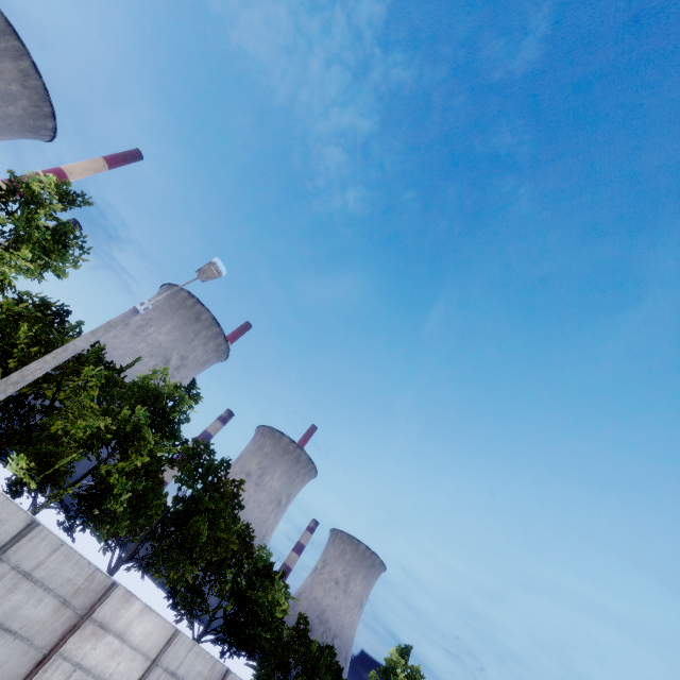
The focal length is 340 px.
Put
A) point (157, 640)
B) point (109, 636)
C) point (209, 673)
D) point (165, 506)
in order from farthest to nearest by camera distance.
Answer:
point (165, 506) > point (209, 673) > point (157, 640) > point (109, 636)

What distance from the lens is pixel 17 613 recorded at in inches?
339

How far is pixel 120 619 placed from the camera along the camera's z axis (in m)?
10.2

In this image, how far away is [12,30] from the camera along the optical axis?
59.2 meters

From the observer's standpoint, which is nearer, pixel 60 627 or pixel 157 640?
pixel 60 627

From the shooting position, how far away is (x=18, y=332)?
40.7ft

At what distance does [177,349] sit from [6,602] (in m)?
74.4

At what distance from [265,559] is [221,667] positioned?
30.4 feet

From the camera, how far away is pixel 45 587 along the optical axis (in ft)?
29.5

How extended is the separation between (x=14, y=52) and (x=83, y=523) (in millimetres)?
88870

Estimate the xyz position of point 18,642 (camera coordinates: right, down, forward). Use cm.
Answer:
(-813, 765, 860)

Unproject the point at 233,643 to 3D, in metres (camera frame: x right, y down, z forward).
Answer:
(-5.64, 16.03, 17.97)

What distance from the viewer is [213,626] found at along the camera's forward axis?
71.0 metres

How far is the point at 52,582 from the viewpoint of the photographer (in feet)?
29.9

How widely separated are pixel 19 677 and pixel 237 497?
8.73 m

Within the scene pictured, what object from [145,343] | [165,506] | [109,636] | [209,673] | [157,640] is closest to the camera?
[109,636]

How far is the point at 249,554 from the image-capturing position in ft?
67.8

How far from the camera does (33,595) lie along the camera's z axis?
884 cm

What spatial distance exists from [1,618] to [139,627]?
367 centimetres

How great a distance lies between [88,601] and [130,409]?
621 cm

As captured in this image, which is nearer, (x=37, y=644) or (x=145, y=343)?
(x=37, y=644)

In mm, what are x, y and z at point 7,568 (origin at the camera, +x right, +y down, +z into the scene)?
(-8331, 5745, 8531)

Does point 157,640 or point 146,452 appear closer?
point 157,640
